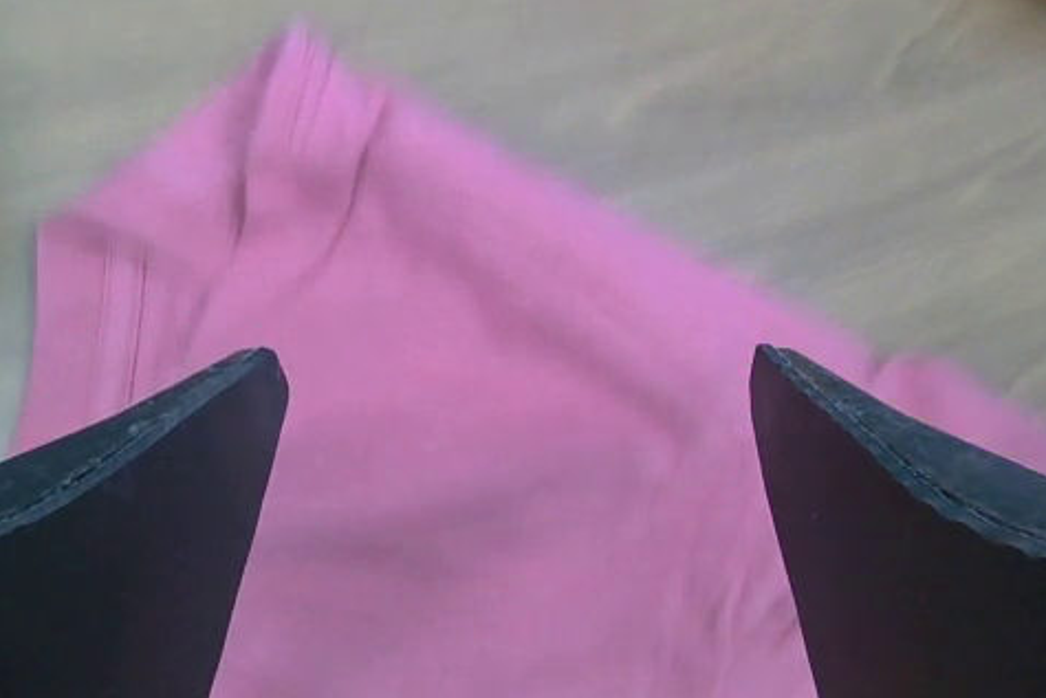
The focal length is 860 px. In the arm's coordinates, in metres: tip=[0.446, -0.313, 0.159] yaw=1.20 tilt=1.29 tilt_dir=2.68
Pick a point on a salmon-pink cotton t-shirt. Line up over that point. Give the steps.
Salmon-pink cotton t-shirt: at (516, 582)
Where the gripper would land: (407, 482)
Error right in the picture: about 0.036 m
Error up in the picture: about -0.030 m
Picture right, in the arm's axes = (cos(yaw), sin(yaw)) = (cos(1.20), sin(1.20)) = (0.362, 0.932)
Picture up, in the arm's axes = (-sin(yaw), cos(yaw)) = (-0.932, 0.362)
Move = error right * picture right + error up * picture up = 0.036 * (0.362, 0.932) + (-0.030) * (-0.932, 0.362) = (0.041, 0.023) m
Target = tip + move = (0.446, -0.313) + (0.041, 0.023) = (0.487, -0.290) m
Distance to move = sqrt(0.041^2 + 0.023^2) = 0.047 m
Lined up before moving (within 0.02 m)? 0.047 >= 0.02, so no
